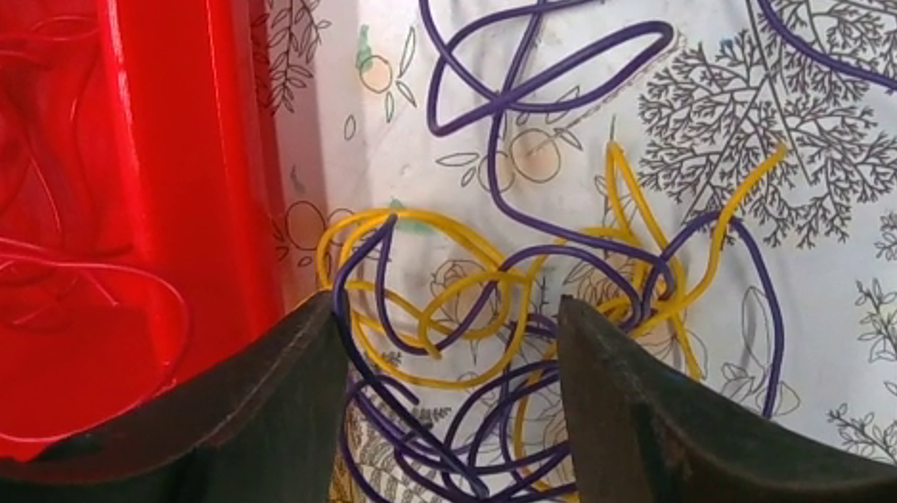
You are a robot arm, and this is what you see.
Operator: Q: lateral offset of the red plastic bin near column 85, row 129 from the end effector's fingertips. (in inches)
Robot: Left by 3.7 in
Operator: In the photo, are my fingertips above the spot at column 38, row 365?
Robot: Yes
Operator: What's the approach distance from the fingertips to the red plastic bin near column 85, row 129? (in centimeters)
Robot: Approximately 5.8 cm
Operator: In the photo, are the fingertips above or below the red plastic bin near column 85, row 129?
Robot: Below
